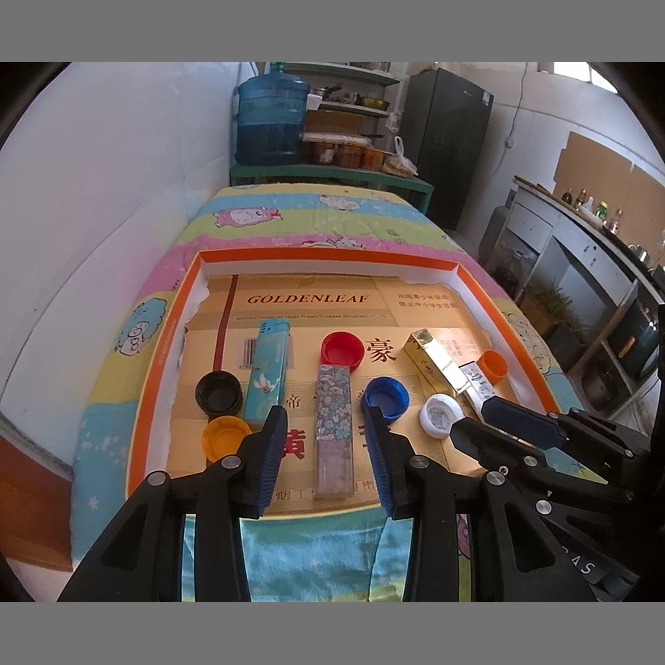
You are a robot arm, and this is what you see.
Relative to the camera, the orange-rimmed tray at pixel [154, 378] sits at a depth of 132 millimetres.
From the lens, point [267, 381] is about 156 millimetres away.
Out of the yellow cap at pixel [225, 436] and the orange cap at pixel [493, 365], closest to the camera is the yellow cap.
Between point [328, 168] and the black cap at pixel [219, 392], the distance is 932 millimetres.
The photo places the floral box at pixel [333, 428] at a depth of 135 millimetres.
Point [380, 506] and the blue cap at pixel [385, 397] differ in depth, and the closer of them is point [380, 506].
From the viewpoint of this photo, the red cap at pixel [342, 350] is 188 millimetres away.
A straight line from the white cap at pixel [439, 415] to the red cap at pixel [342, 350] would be 85 millimetres long.
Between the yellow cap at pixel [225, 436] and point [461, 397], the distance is 173 millimetres.
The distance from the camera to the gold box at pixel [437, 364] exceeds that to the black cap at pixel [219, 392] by 28 millimetres.
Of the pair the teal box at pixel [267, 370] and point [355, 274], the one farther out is point [355, 274].
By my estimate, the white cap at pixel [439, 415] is 162 millimetres from the camera.
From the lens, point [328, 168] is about 777 millimetres away.
